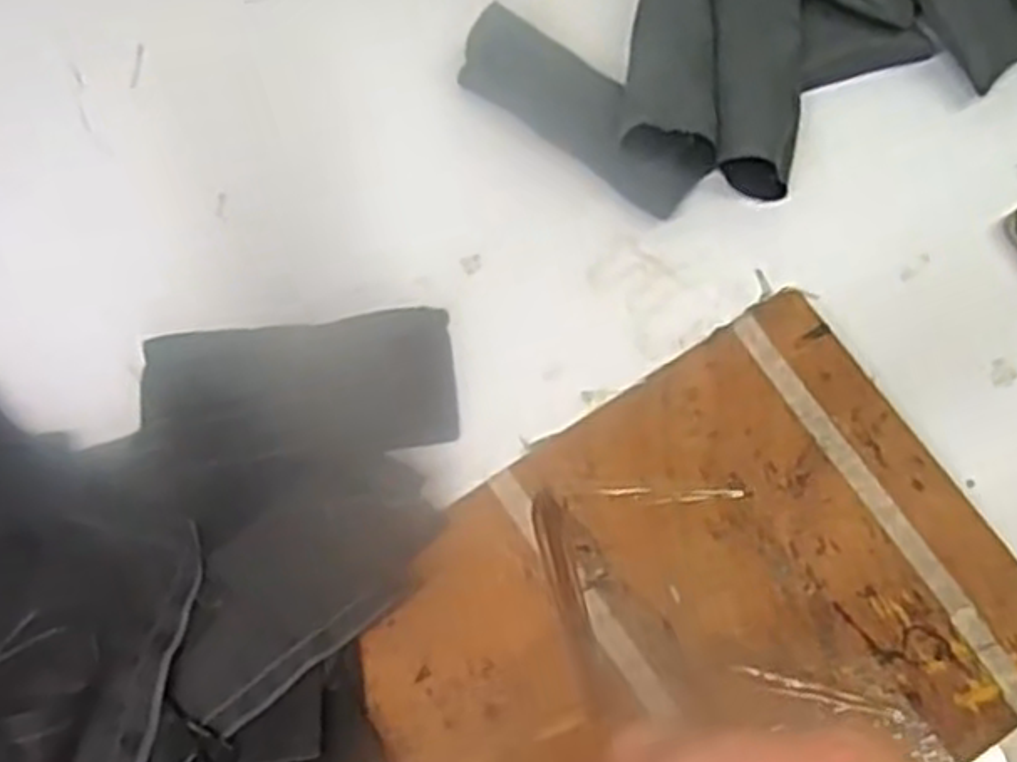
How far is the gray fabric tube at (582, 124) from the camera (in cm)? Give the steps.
Edge pixels: (467, 35), (691, 191)
Actual size ~ 10.8 cm
Apparent size = sqrt((691 - 467)**2 + (191 - 35)**2) = 273 px
Focal length ~ 1130 px
Distance = focal length * actual size / apparent size = 1130 * 10.8 / 273 = 44.7 cm
